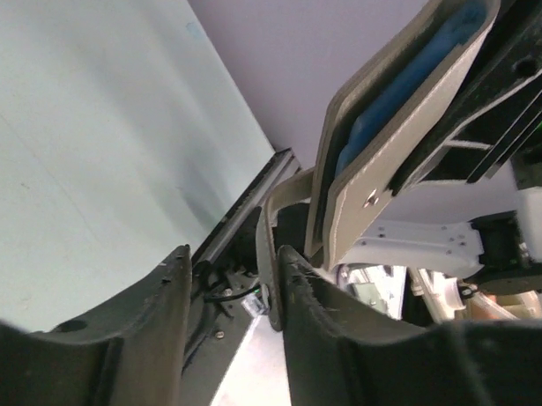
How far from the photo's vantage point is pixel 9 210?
1.059 feet

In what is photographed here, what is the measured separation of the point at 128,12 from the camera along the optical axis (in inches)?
20.68

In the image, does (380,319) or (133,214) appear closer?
(380,319)

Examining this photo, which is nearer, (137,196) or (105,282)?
(105,282)

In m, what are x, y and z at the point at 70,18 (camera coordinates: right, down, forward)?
(-0.244, -0.226, 0.440)

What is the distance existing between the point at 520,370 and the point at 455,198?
0.808m

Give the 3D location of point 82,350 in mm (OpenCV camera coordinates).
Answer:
(-22, 17, 42)

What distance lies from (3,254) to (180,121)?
31.0cm

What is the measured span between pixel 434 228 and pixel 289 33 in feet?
1.386

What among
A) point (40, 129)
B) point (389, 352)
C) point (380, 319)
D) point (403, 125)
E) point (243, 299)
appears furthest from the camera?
point (243, 299)

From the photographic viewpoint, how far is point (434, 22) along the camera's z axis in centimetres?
12.2

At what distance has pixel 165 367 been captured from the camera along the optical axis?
0.090 m

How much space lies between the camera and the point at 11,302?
0.997ft

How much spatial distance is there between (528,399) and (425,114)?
0.395 ft

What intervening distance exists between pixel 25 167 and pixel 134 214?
0.128 m

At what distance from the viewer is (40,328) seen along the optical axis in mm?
318

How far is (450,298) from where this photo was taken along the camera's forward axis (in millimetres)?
1371

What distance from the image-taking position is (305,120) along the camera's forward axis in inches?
30.26

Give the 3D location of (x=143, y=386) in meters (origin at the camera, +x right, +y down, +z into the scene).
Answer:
(-0.024, 0.035, 0.070)

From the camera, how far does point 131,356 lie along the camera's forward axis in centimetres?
6.1

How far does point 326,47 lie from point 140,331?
2.275 feet

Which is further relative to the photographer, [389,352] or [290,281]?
[290,281]

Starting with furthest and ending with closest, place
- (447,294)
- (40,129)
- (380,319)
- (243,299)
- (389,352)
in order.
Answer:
(447,294)
(243,299)
(40,129)
(380,319)
(389,352)
